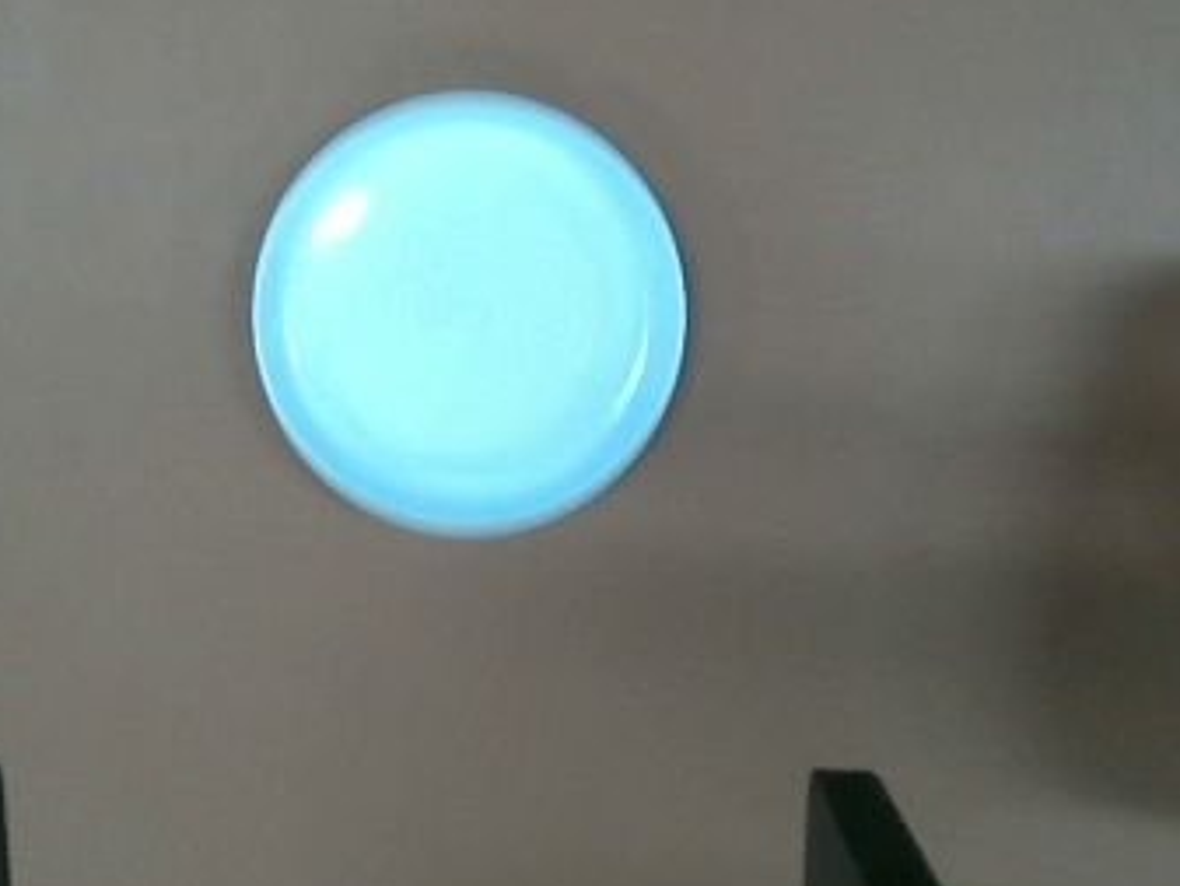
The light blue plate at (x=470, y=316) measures 19 centimeters across.
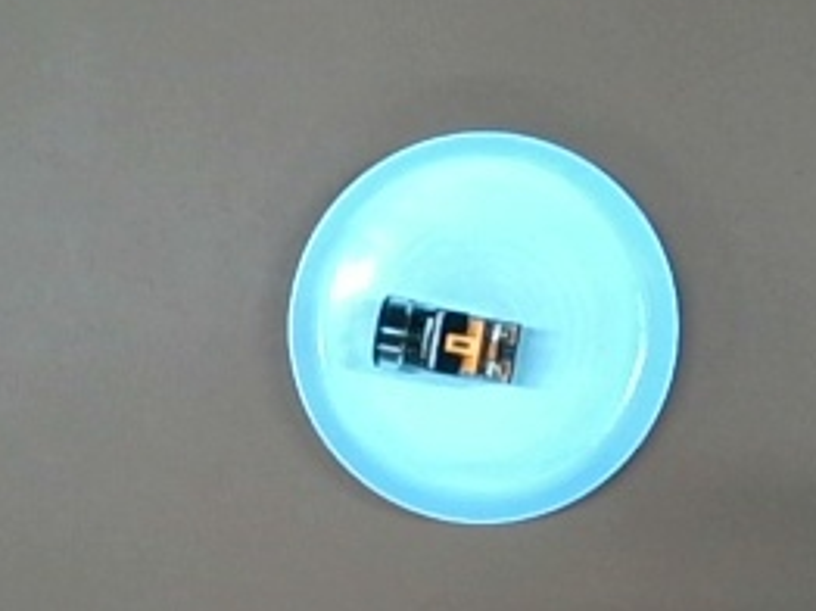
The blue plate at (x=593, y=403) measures 19 centimeters across.
